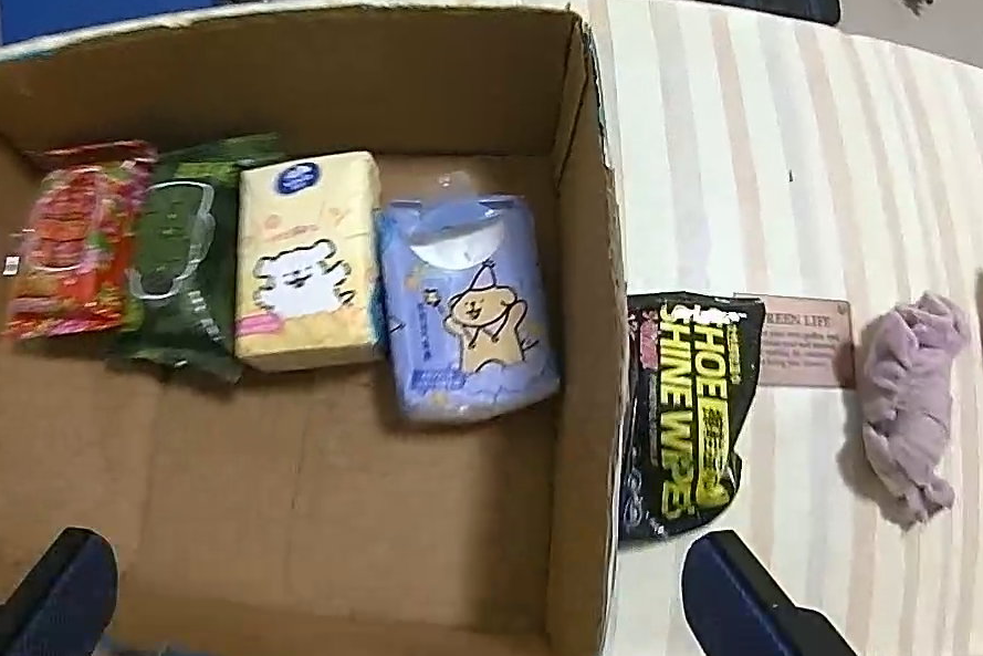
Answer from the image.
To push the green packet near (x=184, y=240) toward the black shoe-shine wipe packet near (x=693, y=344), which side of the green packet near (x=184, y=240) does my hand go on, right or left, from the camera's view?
left

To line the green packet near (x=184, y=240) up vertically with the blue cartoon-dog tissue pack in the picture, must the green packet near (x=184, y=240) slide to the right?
yes

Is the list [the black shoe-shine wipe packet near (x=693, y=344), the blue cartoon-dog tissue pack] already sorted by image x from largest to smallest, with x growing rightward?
yes

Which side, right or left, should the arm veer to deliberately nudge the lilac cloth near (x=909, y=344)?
right

